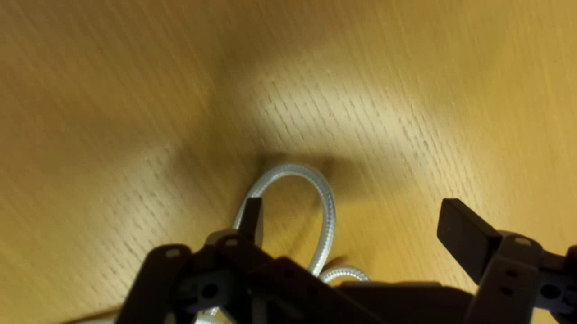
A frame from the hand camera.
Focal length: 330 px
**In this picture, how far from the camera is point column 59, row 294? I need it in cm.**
Maybe 17.5 cm.

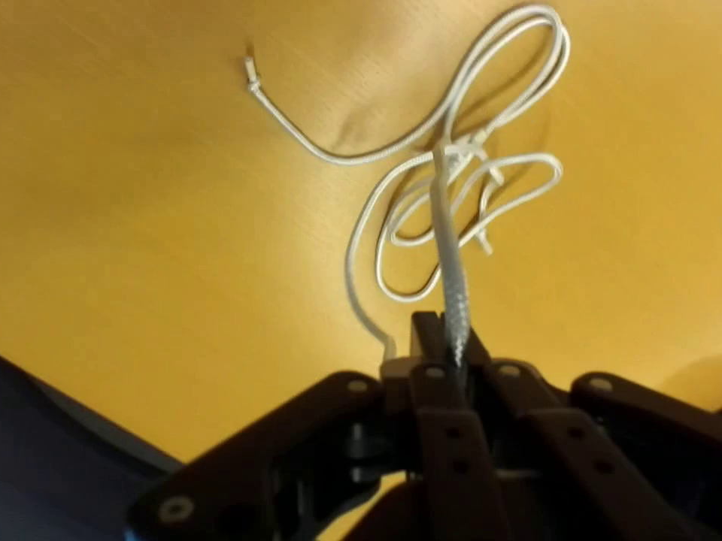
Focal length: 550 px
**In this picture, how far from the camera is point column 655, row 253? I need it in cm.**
Maybe 53.2 cm.

